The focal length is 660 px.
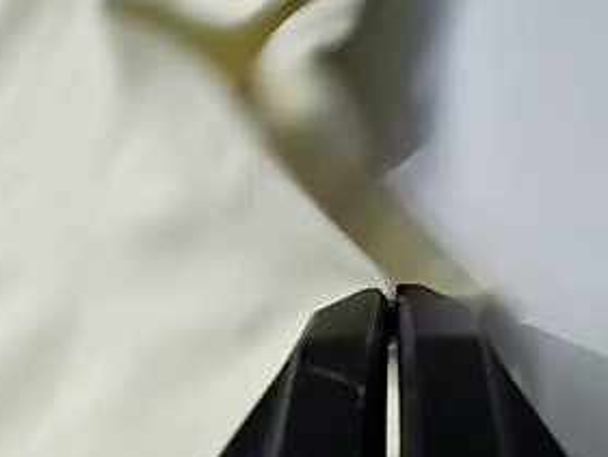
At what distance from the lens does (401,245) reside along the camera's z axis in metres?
0.12

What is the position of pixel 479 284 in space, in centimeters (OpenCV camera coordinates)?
(3.0, 1.0, 10.9)

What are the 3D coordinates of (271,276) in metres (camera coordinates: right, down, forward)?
(-0.006, 0.009, 0.127)

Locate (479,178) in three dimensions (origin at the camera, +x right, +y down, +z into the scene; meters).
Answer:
(0.031, -0.009, 0.114)

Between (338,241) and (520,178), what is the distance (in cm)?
3.4

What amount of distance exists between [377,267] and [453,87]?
1.47 inches

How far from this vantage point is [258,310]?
0.416ft

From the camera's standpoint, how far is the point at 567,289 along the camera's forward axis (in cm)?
10.0

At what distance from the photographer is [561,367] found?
0.322 feet

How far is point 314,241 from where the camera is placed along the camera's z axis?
0.402 ft

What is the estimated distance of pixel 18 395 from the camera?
0.576ft

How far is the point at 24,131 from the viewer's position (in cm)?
20.6

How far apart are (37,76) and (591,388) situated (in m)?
0.18

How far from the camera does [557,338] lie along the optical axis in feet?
0.33

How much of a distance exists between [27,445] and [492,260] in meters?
0.12

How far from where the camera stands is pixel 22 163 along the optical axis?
202mm
